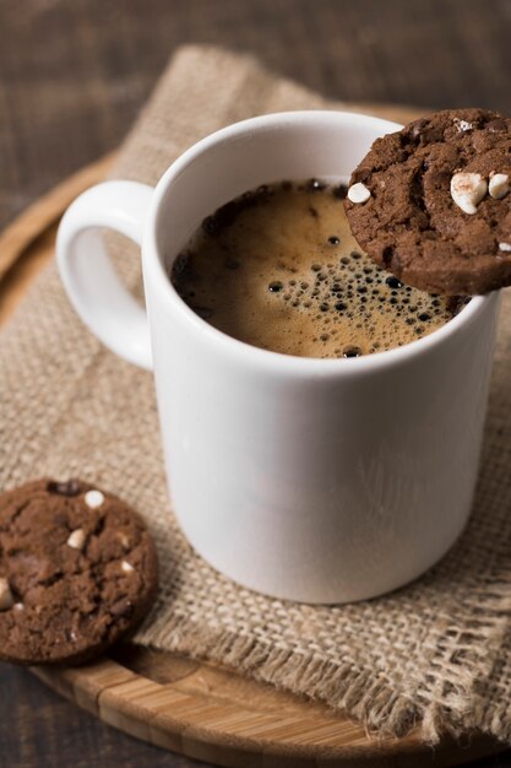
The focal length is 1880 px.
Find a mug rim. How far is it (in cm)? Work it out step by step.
Pixel: (248, 347)
Opposite edges: (172, 163), (405, 362)
Size in the image = sqrt((405 - 172)^2 + (362 - 163)^2) = 306 px
Physical size ≈ 6.8 cm
Depth = focal length * physical size / size in the image = 1880 * 6.8 / 306 = 41.8 cm
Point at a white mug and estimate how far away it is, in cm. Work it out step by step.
Pixel: (278, 414)
Opposite edges: (161, 182), (403, 583)
Size in the image = sqrt((403 - 161)^2 + (583 - 182)^2) = 468 px
Physical size ≈ 11.2 cm
Depth = focal length * physical size / size in the image = 1880 * 11.2 / 468 = 45.0 cm
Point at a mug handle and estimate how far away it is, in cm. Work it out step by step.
Pixel: (98, 268)
Opposite edges: (98, 184), (120, 356)
Size in the image = sqrt((120 - 98)^2 + (356 - 184)^2) = 173 px
Physical size ≈ 4.5 cm
Depth = focal length * physical size / size in the image = 1880 * 4.5 / 173 = 48.9 cm
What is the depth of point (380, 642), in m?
0.472
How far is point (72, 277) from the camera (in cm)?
48.4
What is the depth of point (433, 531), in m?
0.471
